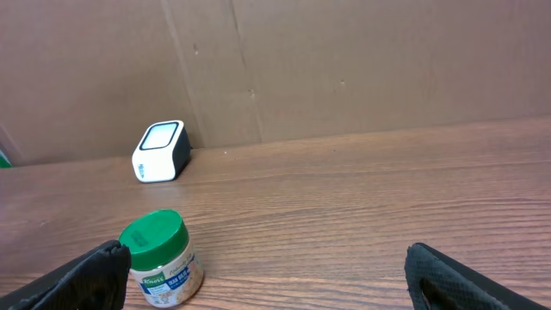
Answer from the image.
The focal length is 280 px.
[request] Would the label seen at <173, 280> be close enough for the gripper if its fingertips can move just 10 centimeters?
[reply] no
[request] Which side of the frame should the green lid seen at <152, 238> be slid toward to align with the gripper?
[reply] right
